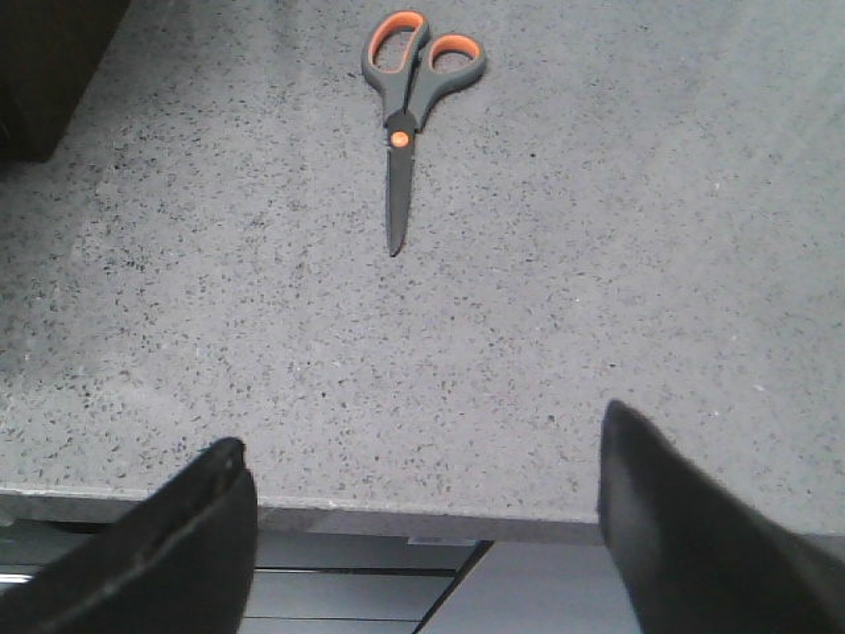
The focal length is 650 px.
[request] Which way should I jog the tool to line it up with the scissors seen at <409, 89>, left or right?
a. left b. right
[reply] a
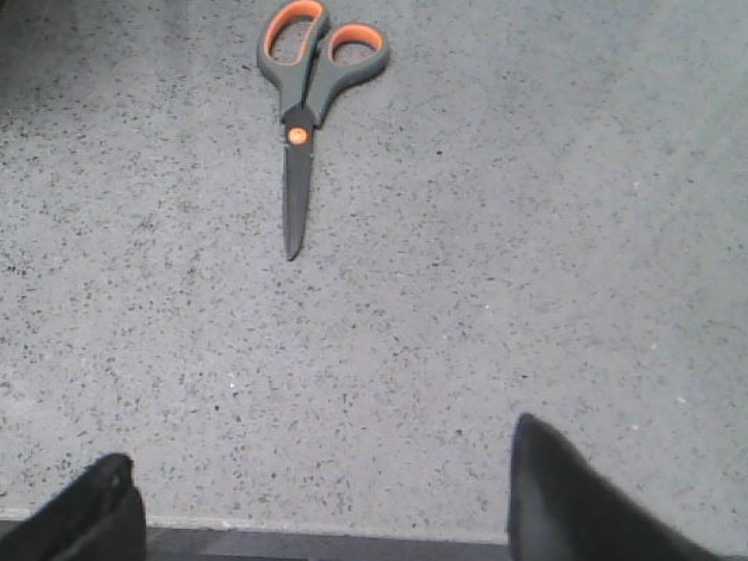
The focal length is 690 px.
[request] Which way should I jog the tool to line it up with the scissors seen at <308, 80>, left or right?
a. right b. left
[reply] b
